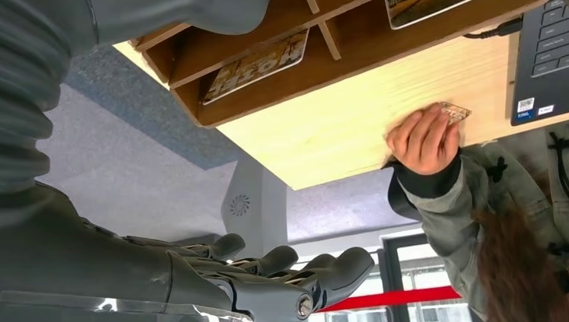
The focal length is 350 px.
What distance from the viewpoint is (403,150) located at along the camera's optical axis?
0.538 m

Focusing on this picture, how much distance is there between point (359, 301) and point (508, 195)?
1.037 m

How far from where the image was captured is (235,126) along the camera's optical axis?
54.0cm

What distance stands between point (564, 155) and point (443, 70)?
37.3 cm

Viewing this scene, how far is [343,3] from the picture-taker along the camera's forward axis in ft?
0.614

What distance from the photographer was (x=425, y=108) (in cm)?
50.1

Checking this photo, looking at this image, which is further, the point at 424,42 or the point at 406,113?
the point at 406,113

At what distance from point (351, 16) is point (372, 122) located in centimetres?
32.5

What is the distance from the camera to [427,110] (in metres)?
0.501

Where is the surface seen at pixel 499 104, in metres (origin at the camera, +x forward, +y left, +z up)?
(0.496, -0.303, 0.080)

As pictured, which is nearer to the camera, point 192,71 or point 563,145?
point 192,71

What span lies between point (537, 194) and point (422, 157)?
33.0 centimetres

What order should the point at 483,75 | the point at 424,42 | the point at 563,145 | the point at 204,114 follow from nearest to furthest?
the point at 424,42
the point at 204,114
the point at 483,75
the point at 563,145

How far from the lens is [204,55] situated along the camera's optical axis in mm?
230

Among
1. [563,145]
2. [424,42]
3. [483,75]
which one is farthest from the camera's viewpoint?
[563,145]

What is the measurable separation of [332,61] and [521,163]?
0.685 meters

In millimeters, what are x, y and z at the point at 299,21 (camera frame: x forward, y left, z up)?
(201, -9, 81)

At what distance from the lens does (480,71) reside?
17.09 inches

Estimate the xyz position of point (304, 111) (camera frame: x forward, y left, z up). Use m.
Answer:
(0.508, -0.029, 0.072)

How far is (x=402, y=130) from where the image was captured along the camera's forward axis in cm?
52.5

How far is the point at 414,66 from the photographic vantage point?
42.7 centimetres

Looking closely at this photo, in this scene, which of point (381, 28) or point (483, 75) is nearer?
point (381, 28)

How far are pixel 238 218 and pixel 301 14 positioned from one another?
1450 mm
